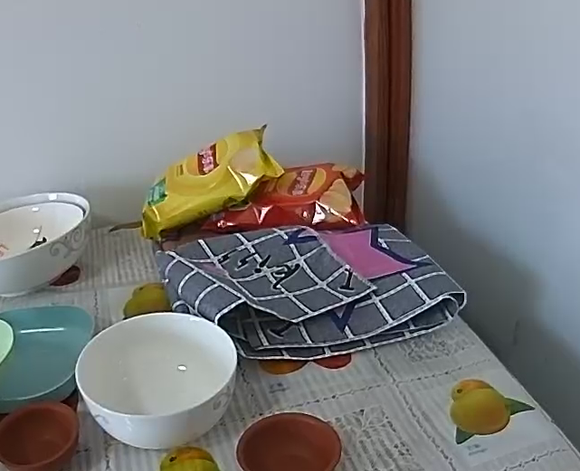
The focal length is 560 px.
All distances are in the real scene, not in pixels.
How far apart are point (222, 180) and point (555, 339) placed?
425 mm

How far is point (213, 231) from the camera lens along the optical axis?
701 millimetres

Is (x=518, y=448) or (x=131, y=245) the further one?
(x=131, y=245)

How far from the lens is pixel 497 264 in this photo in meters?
0.671

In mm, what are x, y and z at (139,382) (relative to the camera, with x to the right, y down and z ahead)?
(-121, 117, 426)

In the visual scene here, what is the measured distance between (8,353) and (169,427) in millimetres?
156

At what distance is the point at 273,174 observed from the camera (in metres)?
0.640

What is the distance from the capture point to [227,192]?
0.651 meters

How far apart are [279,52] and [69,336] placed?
0.493 metres

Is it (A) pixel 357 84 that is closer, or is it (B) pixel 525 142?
(B) pixel 525 142

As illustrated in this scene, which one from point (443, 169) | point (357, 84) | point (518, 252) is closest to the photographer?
point (518, 252)

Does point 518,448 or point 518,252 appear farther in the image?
point 518,252

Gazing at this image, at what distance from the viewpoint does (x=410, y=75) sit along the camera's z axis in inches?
30.96

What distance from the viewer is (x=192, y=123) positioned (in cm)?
77.4

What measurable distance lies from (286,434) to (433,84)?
54.7 centimetres

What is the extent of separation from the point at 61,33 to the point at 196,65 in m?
0.188

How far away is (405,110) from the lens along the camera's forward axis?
2.655 feet

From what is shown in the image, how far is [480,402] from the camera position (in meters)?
0.432

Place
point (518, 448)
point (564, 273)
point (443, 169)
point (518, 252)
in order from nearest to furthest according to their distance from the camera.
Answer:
point (518, 448), point (564, 273), point (518, 252), point (443, 169)

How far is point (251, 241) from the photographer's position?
59.1cm

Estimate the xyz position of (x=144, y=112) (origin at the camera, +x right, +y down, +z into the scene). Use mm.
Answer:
(-195, -176, 744)

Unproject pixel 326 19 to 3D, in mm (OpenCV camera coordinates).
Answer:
(57, -322, 780)

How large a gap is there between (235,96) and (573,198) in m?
0.468
